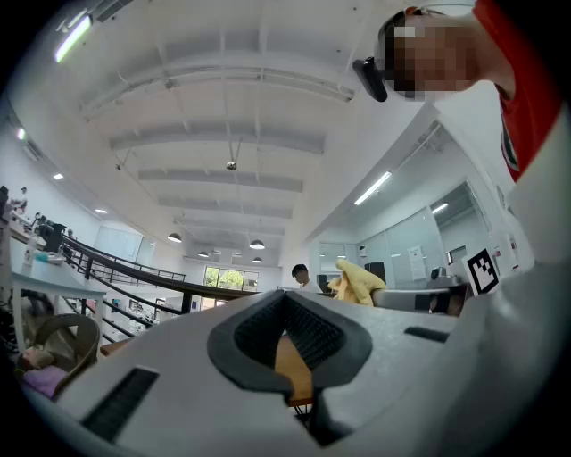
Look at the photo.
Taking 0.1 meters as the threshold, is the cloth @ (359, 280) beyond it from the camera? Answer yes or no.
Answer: Yes.
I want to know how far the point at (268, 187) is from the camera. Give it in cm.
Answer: The camera is 378.1 centimeters from the point at (268, 187).
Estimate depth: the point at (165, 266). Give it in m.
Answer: It's about 4.742 meters away.
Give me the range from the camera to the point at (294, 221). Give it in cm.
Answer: The point at (294, 221) sits about 459.2 centimeters away.
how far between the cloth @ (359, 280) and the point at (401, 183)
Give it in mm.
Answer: It comes to 3452 millimeters.
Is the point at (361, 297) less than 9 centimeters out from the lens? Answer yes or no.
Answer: No.
